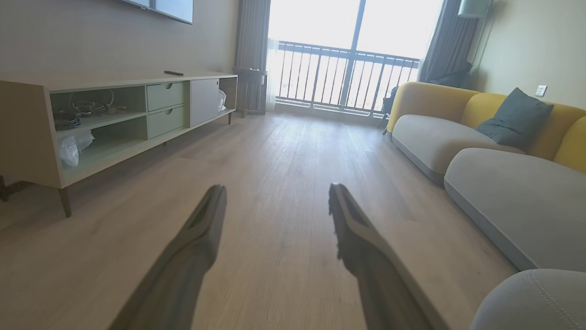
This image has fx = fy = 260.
Query: what is distance of pixel (x=574, y=181) to the camera
A rough figure will do. Say it as you would aloud.
Result: three feet
Query: how far is it pixel (x=344, y=29) to pixel (x=58, y=176)
A rough figure will do. Say it as you would aloud.
Result: eleven feet
Query: Let me know the depth of pixel (x=478, y=112). A rough figure will do. Say it as you would aloud.
Result: seven feet
Query: Measure pixel (x=574, y=181) to pixel (x=549, y=80), straight line. A rough figure will do. Say it as you would aloud.
Result: five feet
